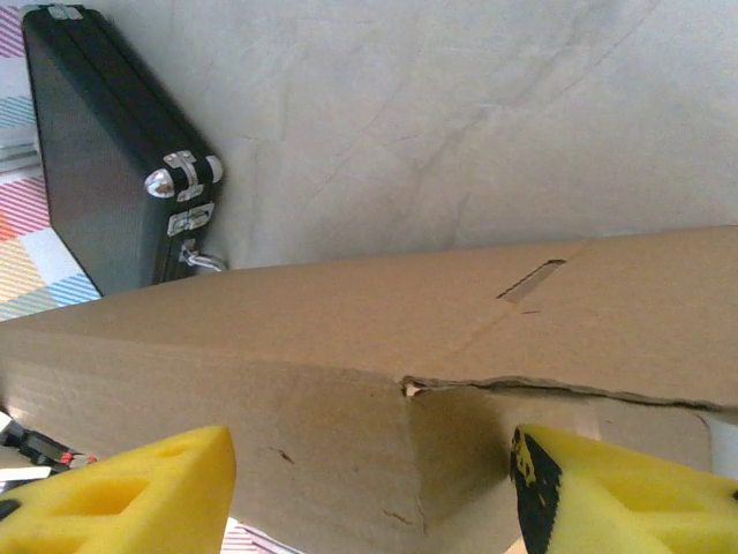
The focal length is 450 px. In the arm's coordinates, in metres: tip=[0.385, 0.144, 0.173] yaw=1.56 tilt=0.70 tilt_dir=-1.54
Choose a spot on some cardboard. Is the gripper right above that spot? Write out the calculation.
Cardboard: at (370, 383)
Going straight down, the gripper lands at: (370, 449)
Error right in the image ≈ 0.002 m
Error up in the image ≈ 0.019 m
Image right, in the arm's axes = (cos(yaw), sin(yaw)) = (cos(1.56), sin(1.56)) = (0.011, 1.000)
Image up, in the arm's axes = (-sin(yaw), cos(yaw)) = (-1.000, 0.011)
Move = error right · image right + error up · image up = 0.002 · (0.011, 1.000) + 0.019 · (-1.000, 0.011) = (-0.019, 0.002) m
New position = tip + move = (0.385, 0.144) + (-0.019, 0.002) = (0.366, 0.146) m
Distance to move = √((-0.019)² + 0.002²) = 0.019 m
Lined up (within 0.02 m)? 0.019 < 0.02, so yes
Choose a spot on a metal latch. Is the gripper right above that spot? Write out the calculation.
Metal latch: at (190, 219)
Going straight down, the gripper lands at: (370, 449)
Error right in the image ≈ -0.304 m
Error up in the image ≈ -0.058 m, after correcting for the viewing angle (in raw pixels, the point is above the landing spot)
Image right, in the arm's axes = (cos(yaw), sin(yaw)) = (cos(1.56), sin(1.56)) = (0.011, 1.000)
Image up, in the arm's axes = (-sin(yaw), cos(yaw)) = (-1.000, 0.011)
Move = error right · image right + error up · image up = -0.304 · (0.011, 1.000) + (-0.058) · (-1.000, 0.011) = (0.055, -0.305) m
New position = tip + move = (0.385, 0.144) + (0.055, -0.305) = (0.440, -0.161) m
Distance to move = √(0.055² + (-0.305)²) = 0.310 m
Lined up (within 0.02 m)? 0.310 ≥ 0.02, so no
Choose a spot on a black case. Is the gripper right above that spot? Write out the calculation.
Black case: at (132, 172)
Going straight down, the gripper lands at: (370, 449)
Error right in the image ≈ -0.312 m
Error up in the image ≈ -0.011 m, after correcting for the viewing angle (in raw pixels, the point is above the landing spot)
Image right, in the arm's axes = (cos(yaw), sin(yaw)) = (cos(1.56), sin(1.56)) = (0.011, 1.000)
Image up, in the arm's axes = (-sin(yaw), cos(yaw)) = (-1.000, 0.011)
Move = error right · image right + error up · image up = -0.312 · (0.011, 1.000) + (-0.011) · (-1.000, 0.011) = (0.008, -0.312) m
New position = tip + move = (0.385, 0.144) + (0.008, -0.312) = (0.393, -0.168) m
Distance to move = √(0.008² + (-0.312)²) = 0.312 m
Lined up (within 0.02 m)? 0.312 ≥ 0.02, so no
